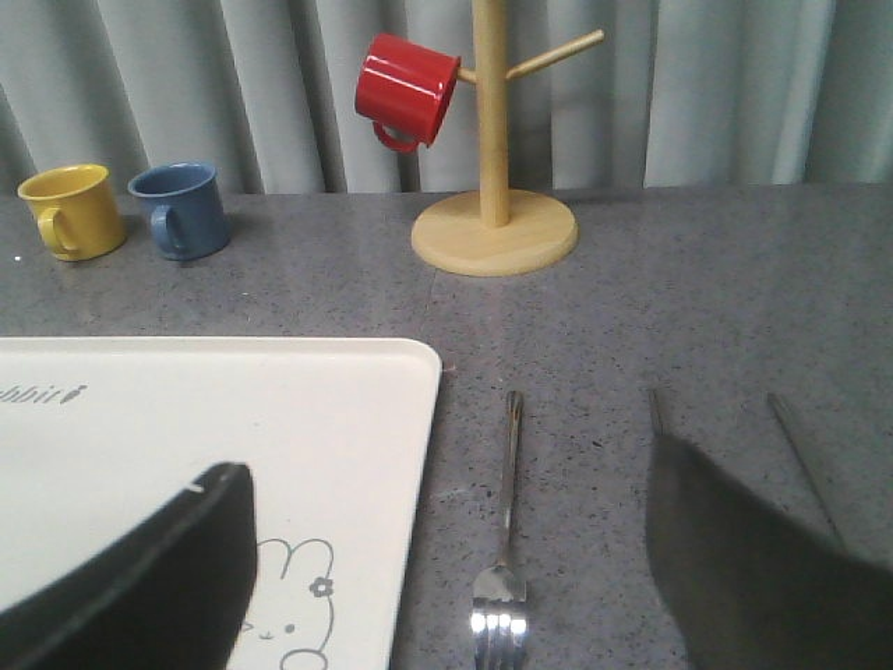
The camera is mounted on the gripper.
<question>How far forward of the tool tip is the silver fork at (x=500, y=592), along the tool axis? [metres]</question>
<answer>0.158 m.</answer>
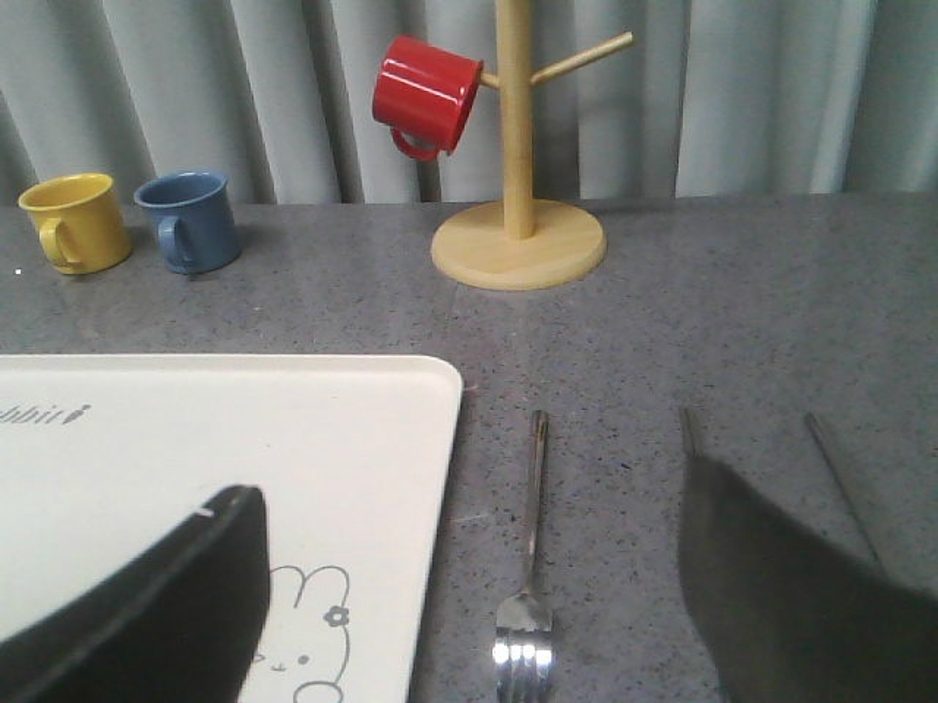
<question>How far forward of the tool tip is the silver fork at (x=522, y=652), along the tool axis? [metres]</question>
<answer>0.145 m.</answer>
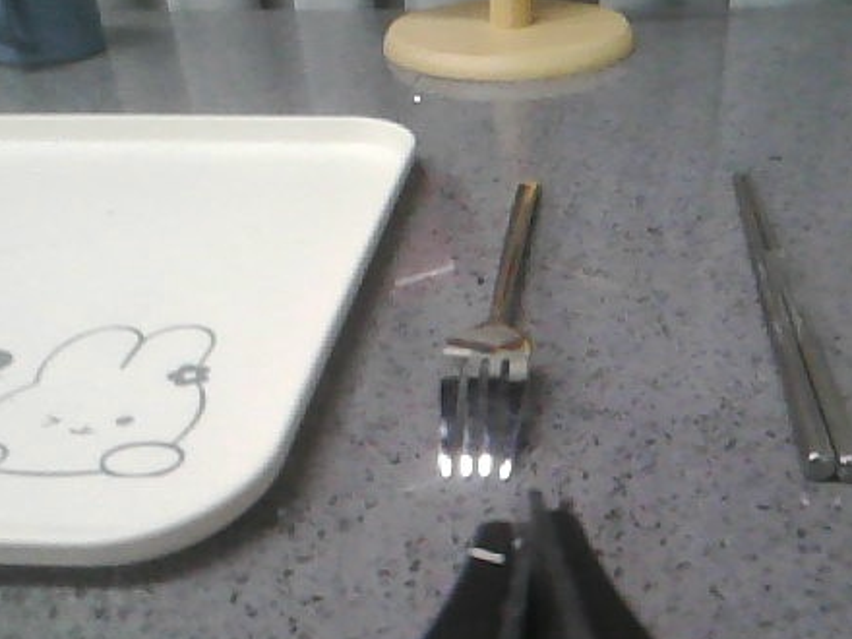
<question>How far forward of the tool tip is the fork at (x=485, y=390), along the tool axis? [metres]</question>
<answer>0.121 m.</answer>
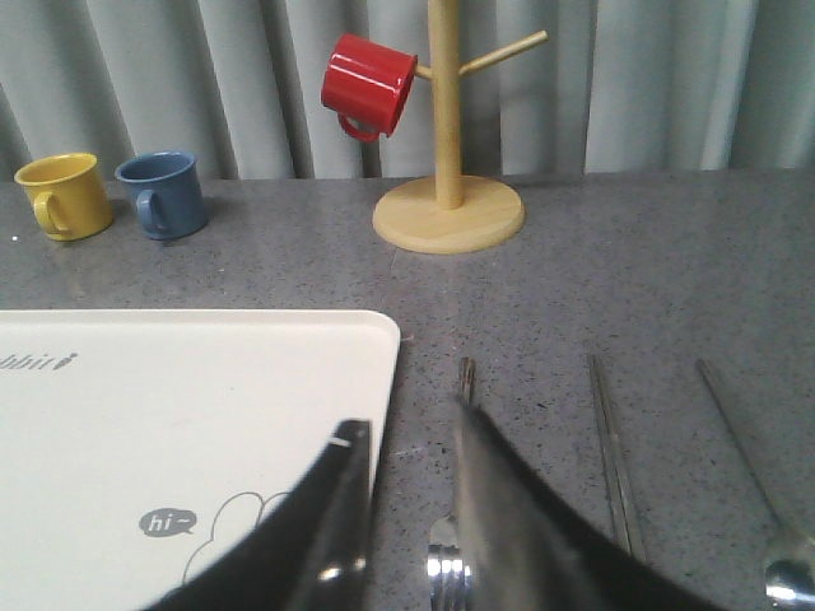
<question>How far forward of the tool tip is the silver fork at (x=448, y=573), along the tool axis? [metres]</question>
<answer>0.143 m.</answer>
